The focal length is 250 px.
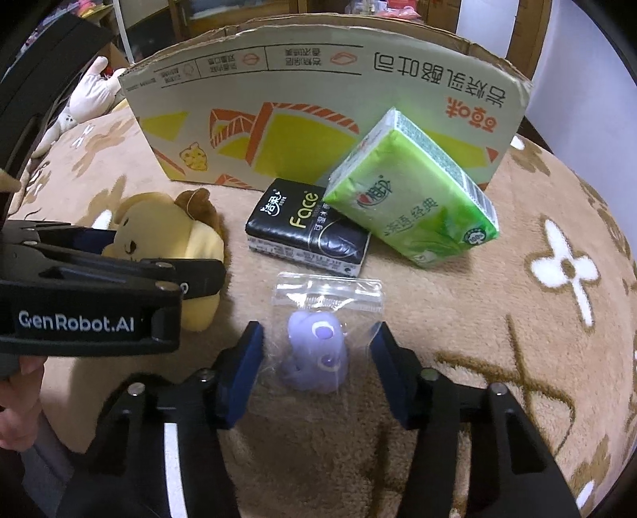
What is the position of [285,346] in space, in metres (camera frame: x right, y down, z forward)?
(-0.015, 0.038, 0.111)

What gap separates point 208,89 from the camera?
96mm

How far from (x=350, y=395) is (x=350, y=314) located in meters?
0.040

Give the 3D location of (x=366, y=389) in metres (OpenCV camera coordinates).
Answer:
(0.023, 0.059, 0.104)

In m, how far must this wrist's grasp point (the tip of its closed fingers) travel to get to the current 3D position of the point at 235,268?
0.059

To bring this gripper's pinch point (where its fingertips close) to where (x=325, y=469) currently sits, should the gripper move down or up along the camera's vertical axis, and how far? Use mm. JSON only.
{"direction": "down", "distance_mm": 58}

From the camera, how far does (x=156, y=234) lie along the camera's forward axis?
10.8cm

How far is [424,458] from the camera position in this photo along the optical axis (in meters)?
0.042

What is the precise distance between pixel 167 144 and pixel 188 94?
2.21 inches

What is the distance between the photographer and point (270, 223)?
125mm

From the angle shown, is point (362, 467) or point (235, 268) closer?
point (362, 467)

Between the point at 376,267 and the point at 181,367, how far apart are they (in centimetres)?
12.1

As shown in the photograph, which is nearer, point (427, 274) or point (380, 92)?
point (380, 92)

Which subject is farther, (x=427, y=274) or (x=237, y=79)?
(x=427, y=274)

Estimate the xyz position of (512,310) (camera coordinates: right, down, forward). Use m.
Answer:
(0.122, 0.029, 0.115)

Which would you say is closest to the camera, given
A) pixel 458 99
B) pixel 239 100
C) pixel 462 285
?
pixel 458 99

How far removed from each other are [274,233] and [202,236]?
0.039 m

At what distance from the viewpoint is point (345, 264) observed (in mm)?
120

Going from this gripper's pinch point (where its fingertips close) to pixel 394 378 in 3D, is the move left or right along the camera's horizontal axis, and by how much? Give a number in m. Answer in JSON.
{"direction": "right", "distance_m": 0.028}

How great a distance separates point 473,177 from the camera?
0.100 meters

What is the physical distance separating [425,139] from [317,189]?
0.235 feet

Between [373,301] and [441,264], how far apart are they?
0.051 m

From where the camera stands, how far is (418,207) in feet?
0.313

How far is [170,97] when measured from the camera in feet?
0.335

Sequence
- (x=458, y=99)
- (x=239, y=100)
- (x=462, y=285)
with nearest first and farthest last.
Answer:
1. (x=458, y=99)
2. (x=239, y=100)
3. (x=462, y=285)

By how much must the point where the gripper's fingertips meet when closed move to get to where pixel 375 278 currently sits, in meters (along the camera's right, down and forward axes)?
(0.031, -0.029, 0.003)

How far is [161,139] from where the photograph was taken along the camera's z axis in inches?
5.37
